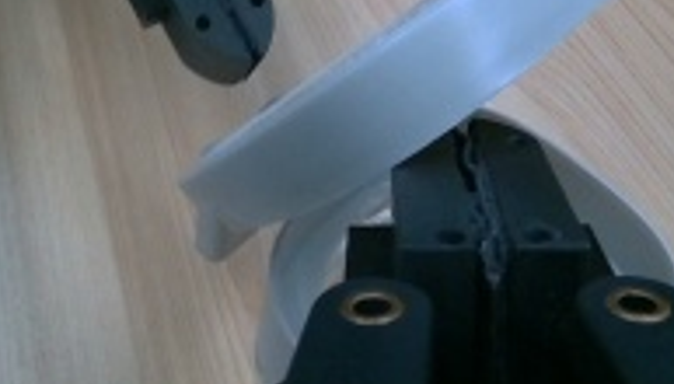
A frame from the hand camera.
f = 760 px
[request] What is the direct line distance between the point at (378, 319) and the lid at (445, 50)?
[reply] That's roughly 3.0 centimeters.
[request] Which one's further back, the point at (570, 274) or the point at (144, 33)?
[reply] The point at (144, 33) lies farther out.
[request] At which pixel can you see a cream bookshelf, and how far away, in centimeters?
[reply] I don't see a cream bookshelf.
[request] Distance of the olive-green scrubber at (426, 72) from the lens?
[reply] I'd need a view that shows the olive-green scrubber, and this one doesn't.
